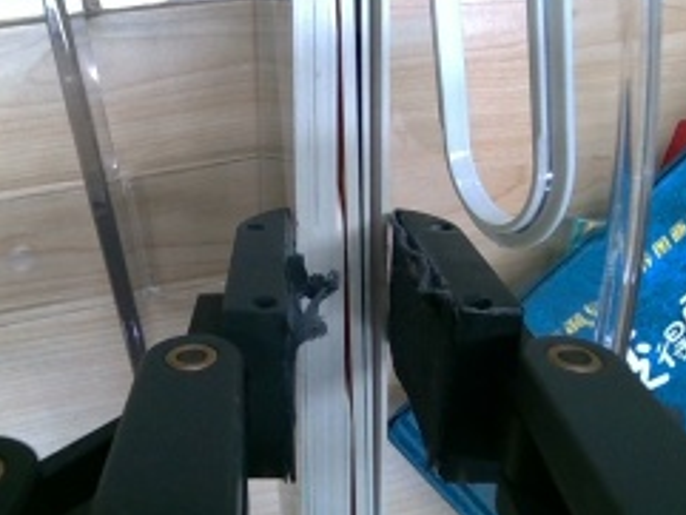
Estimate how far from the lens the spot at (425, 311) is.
Roughly 9.3 cm from the viewpoint.
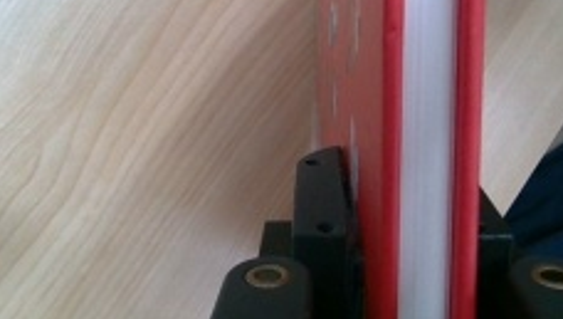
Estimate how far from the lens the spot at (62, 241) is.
Roughly 27.1 cm from the viewpoint.
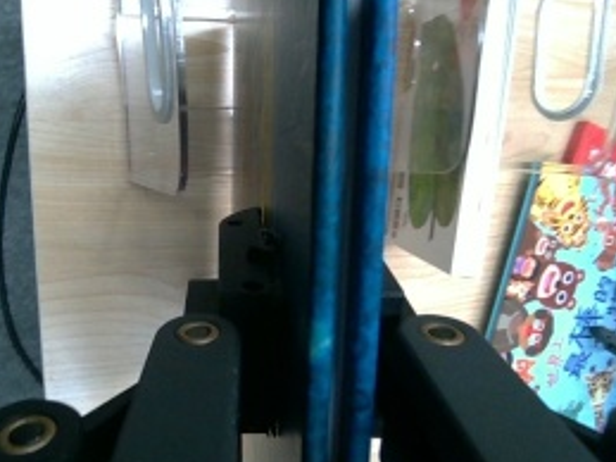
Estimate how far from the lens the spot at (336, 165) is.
Roughly 6.6 cm from the viewpoint.
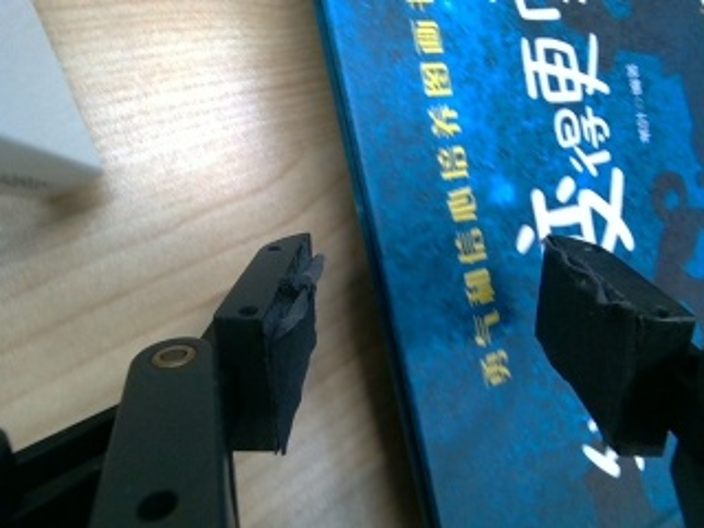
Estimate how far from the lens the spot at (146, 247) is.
Roughly 10.6 cm from the viewpoint.
